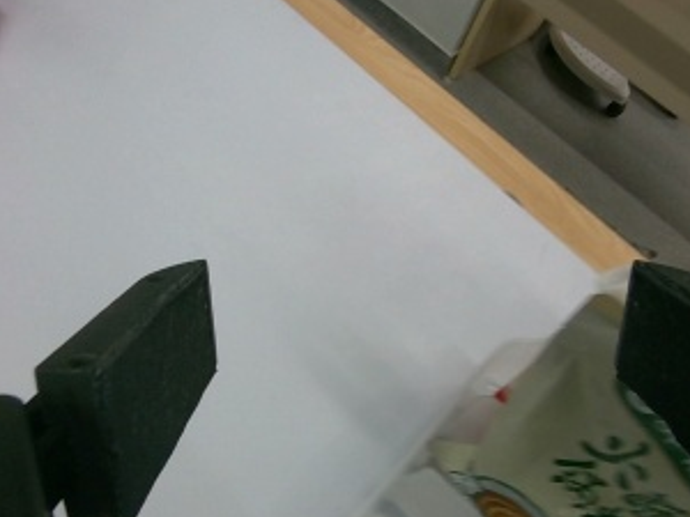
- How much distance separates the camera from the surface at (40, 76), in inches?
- The depth is 15 in.
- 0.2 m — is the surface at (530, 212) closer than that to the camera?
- Nope.
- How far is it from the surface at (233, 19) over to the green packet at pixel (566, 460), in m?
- About 0.45 m, straight-line.
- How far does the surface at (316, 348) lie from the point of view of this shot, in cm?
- Approximately 31 cm.
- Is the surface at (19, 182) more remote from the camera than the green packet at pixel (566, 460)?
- Yep.
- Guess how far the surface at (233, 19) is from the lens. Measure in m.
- Estimated at 0.47 m.
